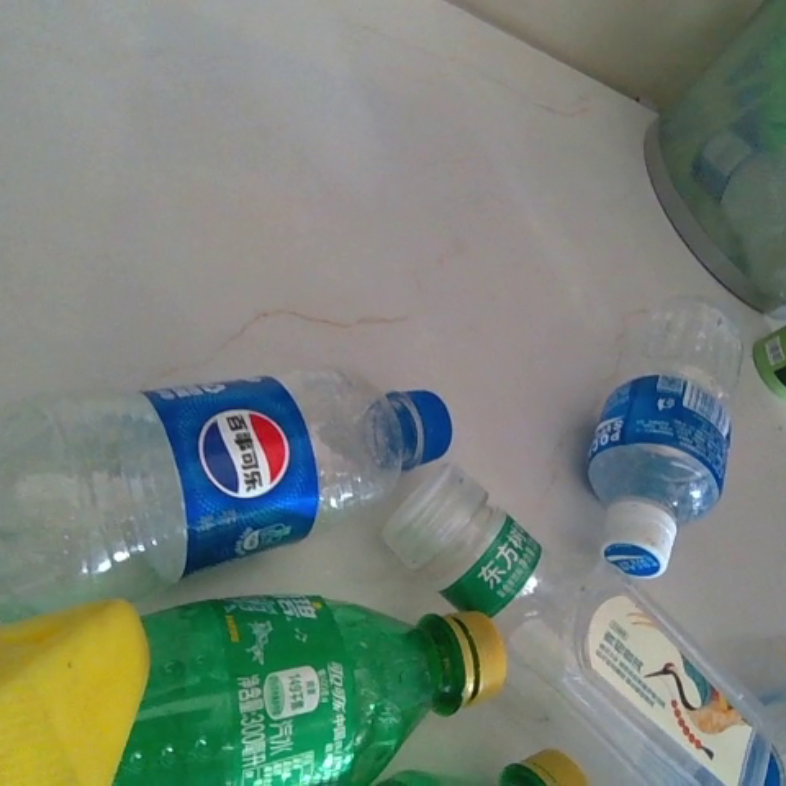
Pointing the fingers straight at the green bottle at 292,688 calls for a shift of 43 mm left and 65 mm down.
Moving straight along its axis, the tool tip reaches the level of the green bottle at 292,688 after 43 mm.
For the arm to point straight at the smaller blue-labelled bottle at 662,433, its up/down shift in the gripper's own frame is 70 mm down.
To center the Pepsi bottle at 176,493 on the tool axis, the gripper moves 76 mm left and 27 mm down.
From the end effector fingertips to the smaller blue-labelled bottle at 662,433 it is 217 mm.
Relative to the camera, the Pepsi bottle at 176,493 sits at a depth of 171 mm.
